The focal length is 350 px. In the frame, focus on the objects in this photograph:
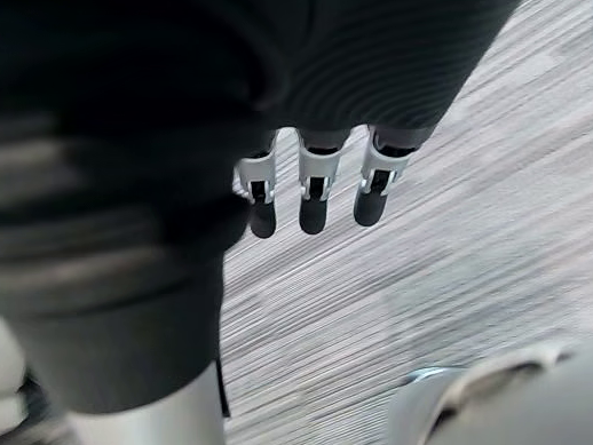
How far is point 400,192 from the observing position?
57.0cm

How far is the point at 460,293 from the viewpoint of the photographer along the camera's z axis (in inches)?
19.68

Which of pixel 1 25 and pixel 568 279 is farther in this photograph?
pixel 568 279

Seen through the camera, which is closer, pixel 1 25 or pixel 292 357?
pixel 1 25

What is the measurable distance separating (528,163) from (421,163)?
0.469 feet

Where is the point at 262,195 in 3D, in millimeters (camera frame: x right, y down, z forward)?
(-15, -12, 157)

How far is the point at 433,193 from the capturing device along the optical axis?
21.62 inches

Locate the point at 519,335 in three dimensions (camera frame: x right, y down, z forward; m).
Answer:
(0.299, 0.153, 0.460)

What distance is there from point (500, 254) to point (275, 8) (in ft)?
1.767

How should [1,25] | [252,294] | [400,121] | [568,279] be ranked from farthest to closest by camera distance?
[252,294] > [568,279] > [400,121] > [1,25]

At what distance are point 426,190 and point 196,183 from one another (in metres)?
0.549

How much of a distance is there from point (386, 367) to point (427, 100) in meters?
0.514

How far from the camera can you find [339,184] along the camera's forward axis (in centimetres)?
61.9

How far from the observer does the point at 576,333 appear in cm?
43.7

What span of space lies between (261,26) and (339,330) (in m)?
0.552

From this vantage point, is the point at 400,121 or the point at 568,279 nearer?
the point at 400,121

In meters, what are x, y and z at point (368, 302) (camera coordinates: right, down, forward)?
(0.115, 0.129, 0.549)

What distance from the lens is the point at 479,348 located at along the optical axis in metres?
0.473

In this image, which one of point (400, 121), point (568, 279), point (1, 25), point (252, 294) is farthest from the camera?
point (252, 294)

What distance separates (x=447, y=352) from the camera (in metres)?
0.486

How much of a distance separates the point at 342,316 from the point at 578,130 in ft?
1.394

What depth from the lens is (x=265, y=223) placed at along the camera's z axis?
0.593 feet

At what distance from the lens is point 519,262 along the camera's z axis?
48.4cm
